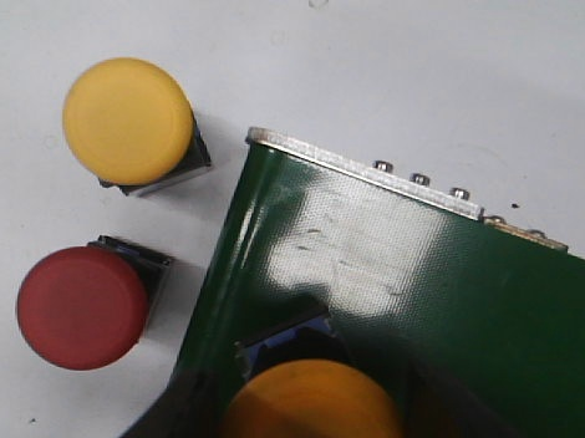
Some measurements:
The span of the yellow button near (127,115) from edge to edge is 0.038 m.
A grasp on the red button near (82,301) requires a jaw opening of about 0.038 m.
